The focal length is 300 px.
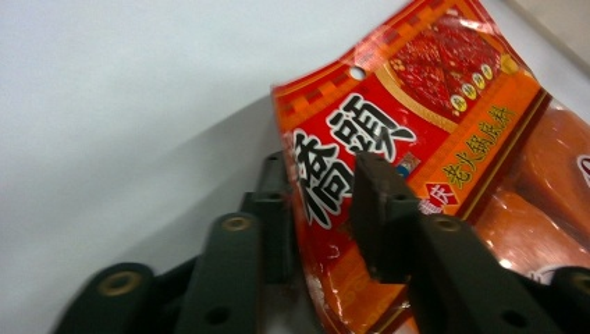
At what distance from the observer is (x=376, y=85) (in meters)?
0.132

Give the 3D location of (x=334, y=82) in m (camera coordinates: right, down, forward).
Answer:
(0.017, -0.036, 0.127)

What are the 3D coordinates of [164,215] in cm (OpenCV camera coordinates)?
(-4.2, 1.5, 9.8)

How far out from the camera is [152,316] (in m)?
0.058

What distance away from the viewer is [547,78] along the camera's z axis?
0.615ft

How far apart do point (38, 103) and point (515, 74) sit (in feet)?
0.698

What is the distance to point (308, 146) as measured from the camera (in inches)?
4.07

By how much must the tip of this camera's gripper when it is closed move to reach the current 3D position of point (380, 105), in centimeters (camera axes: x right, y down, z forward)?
(2.6, -3.3, 1.1)

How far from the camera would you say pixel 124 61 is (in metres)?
0.116

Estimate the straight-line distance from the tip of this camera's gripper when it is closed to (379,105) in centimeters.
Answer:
4.3

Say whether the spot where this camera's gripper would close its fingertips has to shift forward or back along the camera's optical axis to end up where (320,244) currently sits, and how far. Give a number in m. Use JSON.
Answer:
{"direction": "back", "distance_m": 0.021}

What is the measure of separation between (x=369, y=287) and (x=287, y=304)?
2.5 cm

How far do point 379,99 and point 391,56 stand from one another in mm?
40

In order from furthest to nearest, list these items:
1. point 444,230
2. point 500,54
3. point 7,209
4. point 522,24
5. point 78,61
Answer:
1. point 522,24
2. point 500,54
3. point 78,61
4. point 7,209
5. point 444,230

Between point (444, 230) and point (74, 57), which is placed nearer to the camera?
point (444, 230)

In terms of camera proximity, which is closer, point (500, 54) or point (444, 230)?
point (444, 230)

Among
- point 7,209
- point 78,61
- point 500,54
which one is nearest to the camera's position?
point 7,209

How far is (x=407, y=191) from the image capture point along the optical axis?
77 millimetres

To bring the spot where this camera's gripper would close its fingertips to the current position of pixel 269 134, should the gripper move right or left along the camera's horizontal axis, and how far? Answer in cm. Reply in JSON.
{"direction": "left", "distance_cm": 2.0}

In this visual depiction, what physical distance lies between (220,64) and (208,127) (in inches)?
1.21

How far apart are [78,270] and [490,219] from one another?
0.450 ft

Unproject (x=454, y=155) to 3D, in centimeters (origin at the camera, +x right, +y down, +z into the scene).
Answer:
(6.2, -0.5, 11.8)

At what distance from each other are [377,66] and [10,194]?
0.148 meters

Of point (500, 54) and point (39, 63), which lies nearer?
point (39, 63)

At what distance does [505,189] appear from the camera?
0.392 ft

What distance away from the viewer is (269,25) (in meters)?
0.143

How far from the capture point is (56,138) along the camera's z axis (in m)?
0.098
